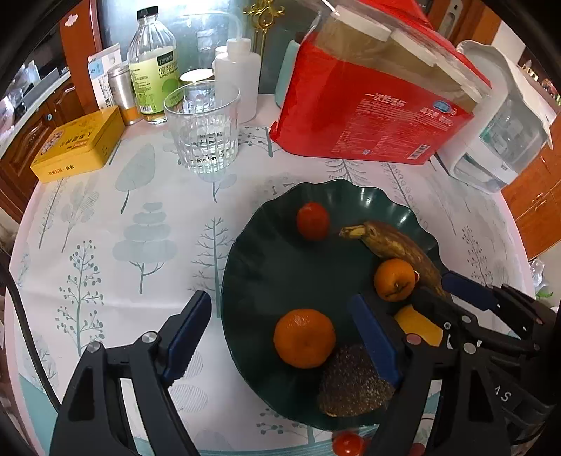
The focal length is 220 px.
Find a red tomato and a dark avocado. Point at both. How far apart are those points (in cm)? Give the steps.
Red tomato: at (313, 221), depth ≈ 18.5 cm
Dark avocado: at (354, 386), depth ≈ 11.0 cm
Gap across the image ≈ 11.3 cm
Depth gap = 18.5 − 11.0 = 7.5 cm
Total distance = √(gap across the image² + depth gap²) = √(11.3² + 7.5²) = 13.6 cm
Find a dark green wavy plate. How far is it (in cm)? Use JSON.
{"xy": [281, 274], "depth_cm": 18.8}
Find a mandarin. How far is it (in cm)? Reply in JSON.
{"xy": [304, 339], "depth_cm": 13.7}
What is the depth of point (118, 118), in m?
0.232
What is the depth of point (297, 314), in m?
0.147
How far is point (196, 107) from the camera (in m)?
0.226
